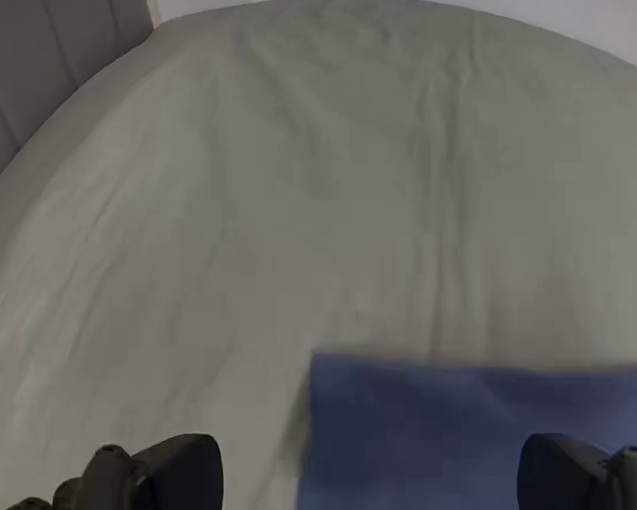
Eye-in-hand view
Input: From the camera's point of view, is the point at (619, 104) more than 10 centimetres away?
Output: yes
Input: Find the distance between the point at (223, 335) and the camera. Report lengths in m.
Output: 0.153 metres
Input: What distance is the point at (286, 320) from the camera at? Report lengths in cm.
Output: 15.5 centimetres
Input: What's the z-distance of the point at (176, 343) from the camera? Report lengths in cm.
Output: 15.3 centimetres
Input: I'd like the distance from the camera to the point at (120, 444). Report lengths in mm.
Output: 124 millimetres
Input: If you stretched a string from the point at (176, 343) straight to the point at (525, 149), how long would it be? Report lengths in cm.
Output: 28.1 centimetres
